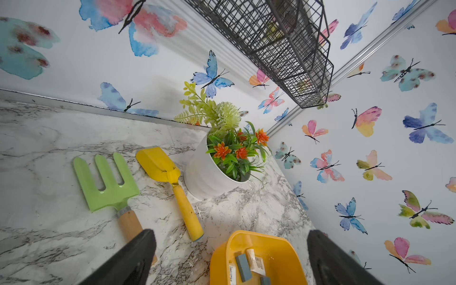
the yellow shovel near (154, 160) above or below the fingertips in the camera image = above
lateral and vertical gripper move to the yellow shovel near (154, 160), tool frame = 0.152m left, 0.084m down
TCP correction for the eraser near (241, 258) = 0.024m right, 0.274m down
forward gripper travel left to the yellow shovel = 0.211m
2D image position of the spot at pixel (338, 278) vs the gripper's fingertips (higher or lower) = lower
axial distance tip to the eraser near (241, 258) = 0.143m
